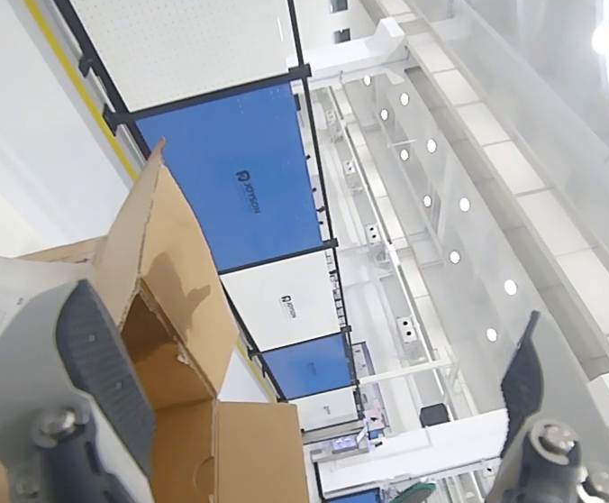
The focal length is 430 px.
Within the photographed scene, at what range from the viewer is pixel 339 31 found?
8.169 metres

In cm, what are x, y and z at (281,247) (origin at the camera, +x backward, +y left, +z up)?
(-343.9, 17.7, 3.1)

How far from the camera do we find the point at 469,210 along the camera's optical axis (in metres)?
6.838

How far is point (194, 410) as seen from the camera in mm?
583

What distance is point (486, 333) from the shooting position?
22.727 feet

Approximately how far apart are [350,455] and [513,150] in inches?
193.90

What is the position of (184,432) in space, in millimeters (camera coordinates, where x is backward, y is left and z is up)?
(-563, 164, -245)

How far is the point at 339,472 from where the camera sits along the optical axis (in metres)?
5.863

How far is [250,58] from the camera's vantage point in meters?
2.409

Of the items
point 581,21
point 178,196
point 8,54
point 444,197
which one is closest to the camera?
point 178,196

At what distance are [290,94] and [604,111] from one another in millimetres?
4132

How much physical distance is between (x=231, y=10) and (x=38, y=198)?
1.317 m

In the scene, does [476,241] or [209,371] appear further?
[476,241]

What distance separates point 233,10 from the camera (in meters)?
2.243

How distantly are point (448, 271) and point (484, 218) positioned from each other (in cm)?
133.3

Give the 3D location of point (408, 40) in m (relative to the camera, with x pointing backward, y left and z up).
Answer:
(-7.230, -1.683, 3.429)

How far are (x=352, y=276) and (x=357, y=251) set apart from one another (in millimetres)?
451

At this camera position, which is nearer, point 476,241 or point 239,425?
point 239,425

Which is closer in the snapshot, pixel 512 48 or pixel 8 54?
pixel 8 54

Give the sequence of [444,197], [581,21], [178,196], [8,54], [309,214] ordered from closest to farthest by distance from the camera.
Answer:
[178,196] → [8,54] → [309,214] → [581,21] → [444,197]

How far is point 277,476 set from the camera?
0.535 meters

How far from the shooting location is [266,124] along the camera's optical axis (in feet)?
8.821

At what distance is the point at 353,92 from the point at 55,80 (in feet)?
22.805
